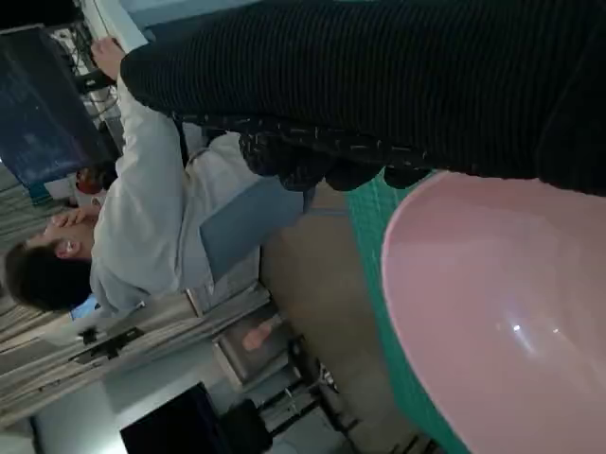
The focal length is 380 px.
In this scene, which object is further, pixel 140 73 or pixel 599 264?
pixel 599 264

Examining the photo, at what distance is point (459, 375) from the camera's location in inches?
9.45

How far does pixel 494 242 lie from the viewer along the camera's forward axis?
22.2 cm

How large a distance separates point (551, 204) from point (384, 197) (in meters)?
0.249

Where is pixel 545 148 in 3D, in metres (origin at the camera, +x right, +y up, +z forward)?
(0.033, 0.011, 0.052)

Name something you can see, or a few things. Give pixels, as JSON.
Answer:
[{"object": "seated person", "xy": [142, 228]}]

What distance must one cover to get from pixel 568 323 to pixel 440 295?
7.0 centimetres

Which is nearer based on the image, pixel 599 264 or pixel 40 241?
pixel 599 264

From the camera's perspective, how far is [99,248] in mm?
787

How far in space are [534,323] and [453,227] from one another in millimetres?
83

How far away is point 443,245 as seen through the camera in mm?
228

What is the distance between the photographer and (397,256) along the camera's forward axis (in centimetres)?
23.2

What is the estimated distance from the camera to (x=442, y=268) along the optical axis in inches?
9.27

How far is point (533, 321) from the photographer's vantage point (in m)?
0.232

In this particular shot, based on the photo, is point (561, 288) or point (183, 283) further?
point (183, 283)

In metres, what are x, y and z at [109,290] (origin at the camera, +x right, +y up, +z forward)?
(-0.423, -0.143, 0.834)

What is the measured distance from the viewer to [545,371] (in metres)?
0.226

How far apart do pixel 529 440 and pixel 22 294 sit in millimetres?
985
